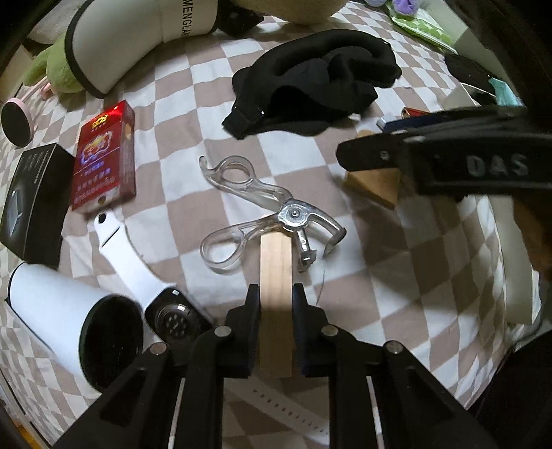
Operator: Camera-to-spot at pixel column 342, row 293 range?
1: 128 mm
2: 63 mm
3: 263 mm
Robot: 1: 128 mm
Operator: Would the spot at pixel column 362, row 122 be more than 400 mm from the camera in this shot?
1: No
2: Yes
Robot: 1: No
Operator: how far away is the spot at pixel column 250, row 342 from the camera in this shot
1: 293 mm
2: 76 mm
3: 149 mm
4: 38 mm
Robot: 2: 76 mm
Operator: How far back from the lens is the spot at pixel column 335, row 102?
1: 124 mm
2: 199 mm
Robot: 1: 124 mm
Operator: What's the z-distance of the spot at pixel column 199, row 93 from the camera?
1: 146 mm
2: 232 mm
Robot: 1: 146 mm
